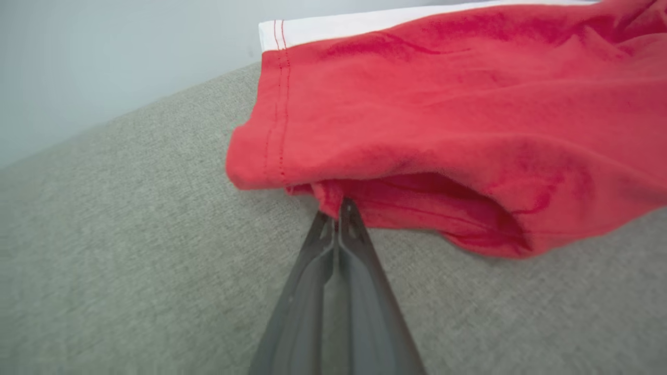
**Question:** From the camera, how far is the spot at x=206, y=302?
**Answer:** 8.2 centimeters

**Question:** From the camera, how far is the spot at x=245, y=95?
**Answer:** 15.1 centimeters

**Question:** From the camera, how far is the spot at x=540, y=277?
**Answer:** 7.8 centimeters

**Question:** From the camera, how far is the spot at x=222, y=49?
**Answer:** 29.1 centimeters

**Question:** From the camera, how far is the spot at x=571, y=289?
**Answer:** 7.5 centimeters

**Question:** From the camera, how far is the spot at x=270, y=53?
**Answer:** 16.2 centimeters

